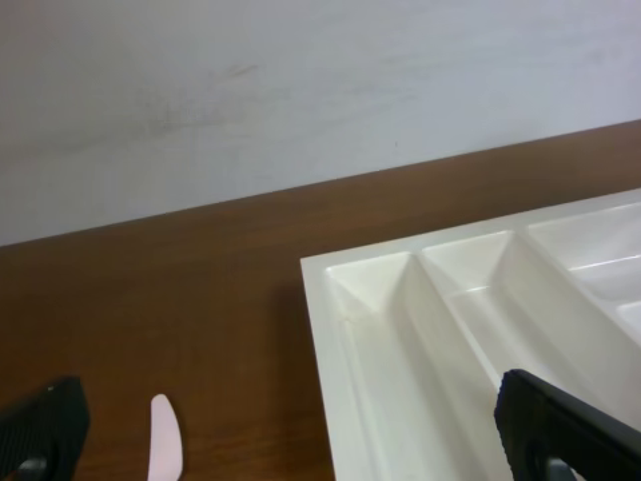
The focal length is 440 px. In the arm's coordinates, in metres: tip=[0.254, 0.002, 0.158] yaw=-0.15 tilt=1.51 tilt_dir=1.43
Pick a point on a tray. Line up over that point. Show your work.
Tray: pixel (565, 291)
Where the gripper would land: below the picture
Error right in the picture ≈ 0.157 m
Error up in the picture ≈ 0.164 m
Picture right, in the arm's axes = (cos(yaw), sin(yaw)) = (cos(-0.15), sin(-0.15)) = (0.989, -0.149)
Picture up, in the arm's axes = (-sin(yaw), cos(yaw)) = (0.149, 0.989)
Move = error right · picture right + error up · picture up = 0.157 · (0.989, -0.149) + 0.164 · (0.149, 0.989) = (0.180, 0.139) m
New position = tip + move = (0.254, 0.002) + (0.180, 0.139) = (0.434, 0.141) m
Distance to move = √(0.180² + 0.139²) = 0.227 m
Lined up already (within 0.02 m)? 0.227 ≥ 0.02, so no
